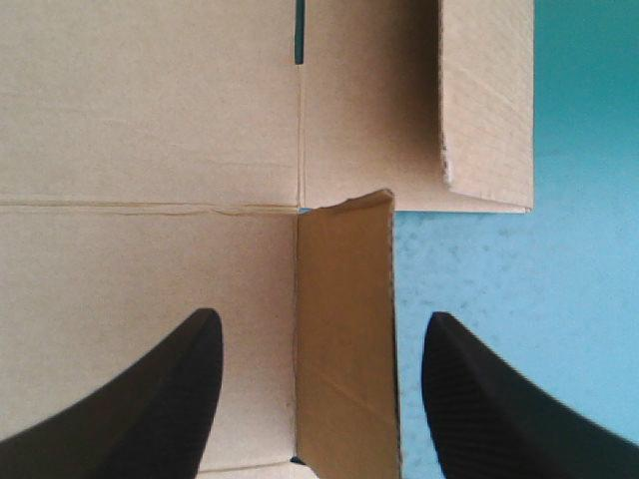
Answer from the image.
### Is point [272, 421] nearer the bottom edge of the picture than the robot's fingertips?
Yes.

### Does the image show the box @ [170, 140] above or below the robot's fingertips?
In the image, the box @ [170, 140] is above the robot's fingertips.

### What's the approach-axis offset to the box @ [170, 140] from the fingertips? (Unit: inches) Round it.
Approximately 3 in.

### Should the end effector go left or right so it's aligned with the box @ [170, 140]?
I'd say left.

